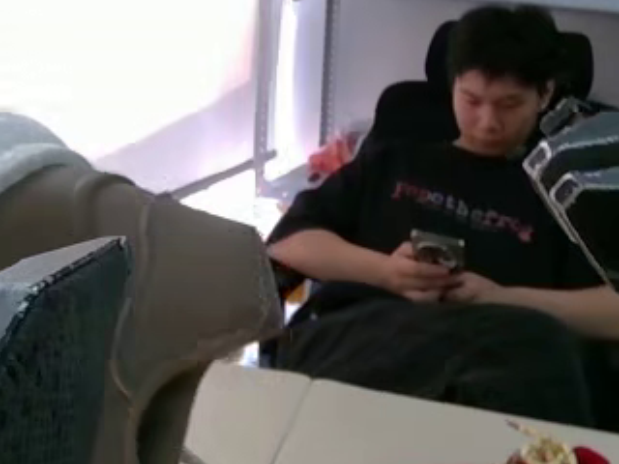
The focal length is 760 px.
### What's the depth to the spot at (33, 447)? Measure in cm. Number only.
7.5

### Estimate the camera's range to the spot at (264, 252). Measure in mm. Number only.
195

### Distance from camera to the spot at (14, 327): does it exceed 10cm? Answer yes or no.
No

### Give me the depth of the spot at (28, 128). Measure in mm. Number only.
218

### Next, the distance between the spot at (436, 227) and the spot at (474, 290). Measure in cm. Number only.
21.1

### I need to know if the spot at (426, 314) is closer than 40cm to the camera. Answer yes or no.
No

